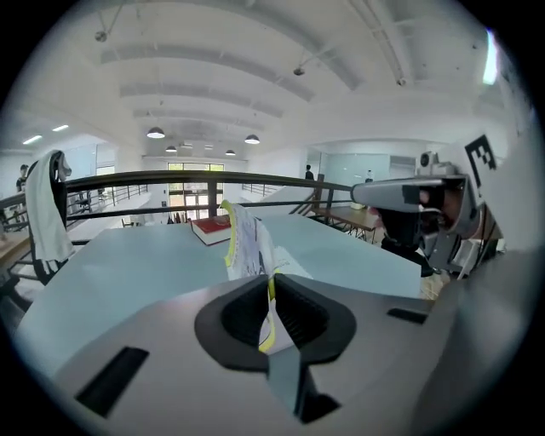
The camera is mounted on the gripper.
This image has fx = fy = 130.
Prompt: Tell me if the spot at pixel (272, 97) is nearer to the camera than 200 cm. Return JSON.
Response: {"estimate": false}

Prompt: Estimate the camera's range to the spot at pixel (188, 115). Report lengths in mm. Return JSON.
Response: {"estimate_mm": 3483}

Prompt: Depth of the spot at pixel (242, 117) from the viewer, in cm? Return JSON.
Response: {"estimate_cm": 429.1}

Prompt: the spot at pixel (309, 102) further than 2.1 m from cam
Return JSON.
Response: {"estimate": true}

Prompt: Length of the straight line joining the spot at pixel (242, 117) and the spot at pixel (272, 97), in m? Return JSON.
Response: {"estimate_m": 1.680}

